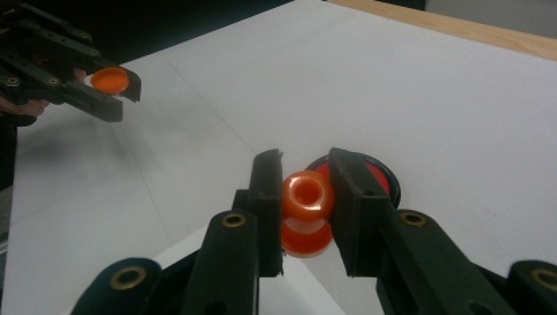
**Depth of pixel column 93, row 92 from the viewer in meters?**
about 0.217 m

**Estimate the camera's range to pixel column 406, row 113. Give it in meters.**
about 0.266 m

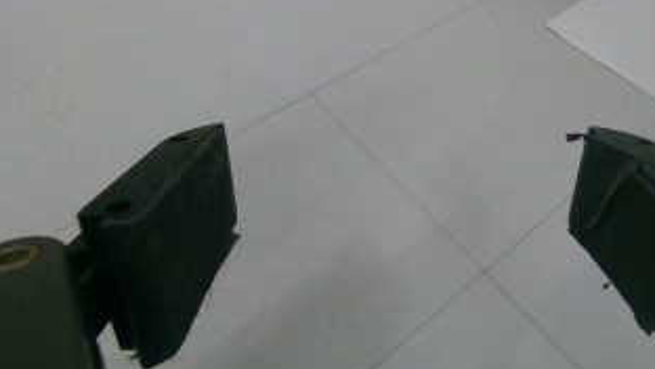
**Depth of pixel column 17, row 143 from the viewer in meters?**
about 0.165 m

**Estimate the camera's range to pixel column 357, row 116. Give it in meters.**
about 0.169 m

